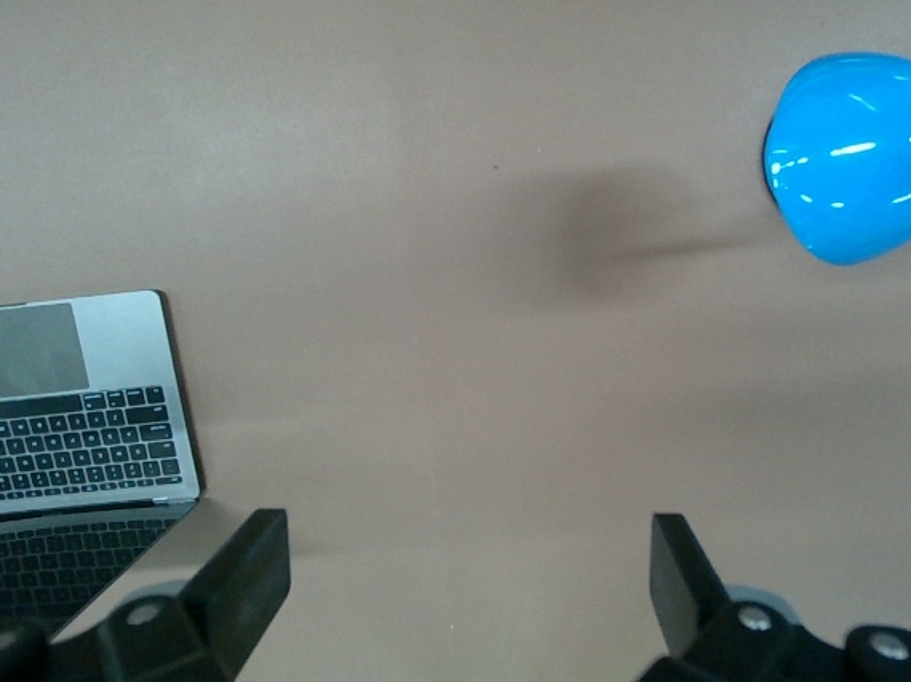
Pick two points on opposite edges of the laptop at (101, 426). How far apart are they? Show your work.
Physical size: about 26.2 cm
Edges: (101, 296), (101, 591)
Size in the image = 591 - 296 = 295 px
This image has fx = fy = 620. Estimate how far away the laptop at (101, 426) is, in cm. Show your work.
Depth = focal length * physical size / size in the image = 620 * 26.2 / 295 = 55.1 cm
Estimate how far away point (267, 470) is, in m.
0.611
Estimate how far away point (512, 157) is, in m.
0.558
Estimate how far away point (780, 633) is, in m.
0.100
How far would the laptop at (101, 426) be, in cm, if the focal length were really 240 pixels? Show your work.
Depth = focal length * physical size / size in the image = 240 * 26.2 / 295 = 21.3 cm
